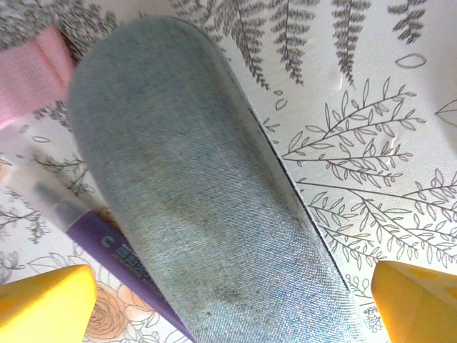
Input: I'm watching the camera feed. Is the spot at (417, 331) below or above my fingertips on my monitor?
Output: The spot at (417, 331) appears below the fingertips in the photo.
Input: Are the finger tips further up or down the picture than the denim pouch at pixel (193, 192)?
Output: The finger tips are further down in the picture.
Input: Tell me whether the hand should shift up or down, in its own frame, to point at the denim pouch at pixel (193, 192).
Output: Shift up.
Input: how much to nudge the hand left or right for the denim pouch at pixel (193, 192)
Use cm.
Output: Just about 1.4 cm left.
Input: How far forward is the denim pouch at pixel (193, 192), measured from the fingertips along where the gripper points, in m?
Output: It's 0.016 m.
